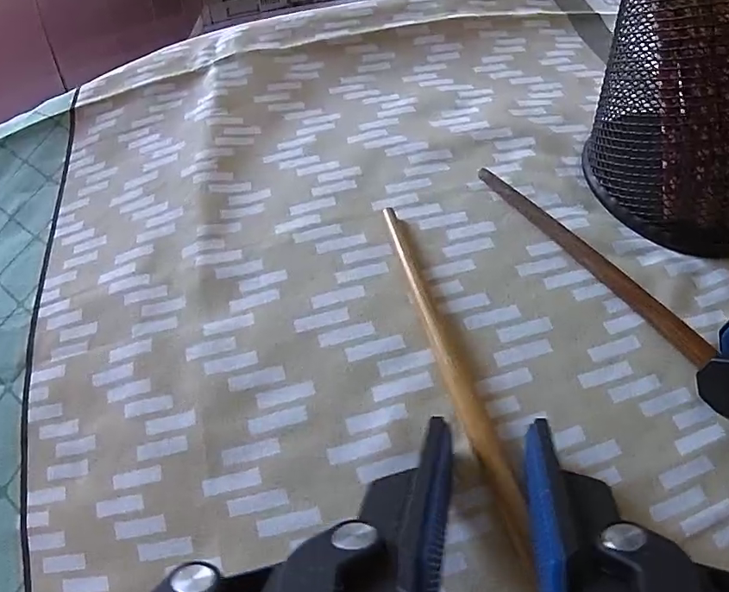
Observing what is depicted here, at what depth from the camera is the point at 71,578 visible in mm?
113

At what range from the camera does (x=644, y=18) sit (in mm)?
121

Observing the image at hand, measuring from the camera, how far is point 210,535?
11.9 cm

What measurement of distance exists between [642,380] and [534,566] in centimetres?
6.0

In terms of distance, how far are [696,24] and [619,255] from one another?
79 mm

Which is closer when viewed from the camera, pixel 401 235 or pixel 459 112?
pixel 401 235

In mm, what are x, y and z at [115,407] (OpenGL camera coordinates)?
(-76, -32, -144)

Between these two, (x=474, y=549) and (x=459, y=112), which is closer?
(x=474, y=549)

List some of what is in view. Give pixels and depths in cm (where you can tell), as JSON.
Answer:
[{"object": "black round wire-mesh holder", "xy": [725, 122]}, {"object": "light brown wooden chopstick", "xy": [433, 323], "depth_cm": 14.7}]

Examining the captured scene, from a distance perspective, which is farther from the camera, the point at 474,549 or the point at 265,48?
the point at 265,48

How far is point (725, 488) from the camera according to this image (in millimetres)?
106

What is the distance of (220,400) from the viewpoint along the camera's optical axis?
142mm

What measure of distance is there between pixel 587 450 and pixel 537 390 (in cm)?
2.1

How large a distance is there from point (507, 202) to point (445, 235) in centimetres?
2.7

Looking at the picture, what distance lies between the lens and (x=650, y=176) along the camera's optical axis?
0.148 meters

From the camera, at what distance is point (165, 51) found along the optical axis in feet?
0.828

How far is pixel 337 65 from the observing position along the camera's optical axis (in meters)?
0.240

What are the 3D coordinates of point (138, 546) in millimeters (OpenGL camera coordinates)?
(-62, -63, -118)
